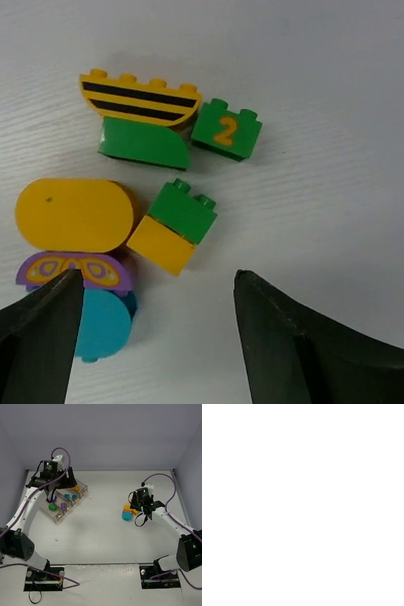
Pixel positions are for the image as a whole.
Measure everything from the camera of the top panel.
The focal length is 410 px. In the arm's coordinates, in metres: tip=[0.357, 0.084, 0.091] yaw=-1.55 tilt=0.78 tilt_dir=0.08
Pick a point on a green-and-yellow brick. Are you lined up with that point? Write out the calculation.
Green-and-yellow brick: pixel (173, 227)
Going straight down, the gripper lands at: (166, 254)
Error right in the picture ≈ 0.003 m
Error up in the picture ≈ 0.014 m
Picture right, in the arm's axes = (cos(yaw), sin(yaw)) = (cos(-1.55), sin(-1.55)) = (0.021, -1.000)
Picture up, in the arm's axes = (-sin(yaw), cos(yaw)) = (1.000, 0.021)
Move = error right · picture right + error up · picture up = 0.003 · (0.021, -1.000) + 0.014 · (1.000, 0.021) = (0.014, -0.003) m
Target = tip + move = (0.357, 0.084) + (0.014, -0.003) = (0.371, 0.081) m
Distance to move = √(0.014² + (-0.003)²) = 0.014 m
Lined up (within 0.02 m)? 0.014 < 0.02, so yes
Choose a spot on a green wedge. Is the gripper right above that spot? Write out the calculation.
Green wedge: pixel (142, 145)
Going straight down, the gripper lands at: (166, 254)
Error right in the picture ≈ -0.012 m
Error up in the picture ≈ 0.055 m
Picture right, in the arm's axes = (cos(yaw), sin(yaw)) = (cos(-1.55), sin(-1.55)) = (0.021, -1.000)
Picture up, in the arm's axes = (-sin(yaw), cos(yaw)) = (1.000, 0.021)
Move = error right · picture right + error up · picture up = -0.012 · (0.021, -1.000) + 0.055 · (1.000, 0.021) = (0.055, 0.013) m
Target = tip + move = (0.357, 0.084) + (0.055, 0.013) = (0.412, 0.097) m
Distance to move = √(0.055² + 0.013²) = 0.057 m
Lined up (within 0.02 m)? 0.057 ≥ 0.02, so no
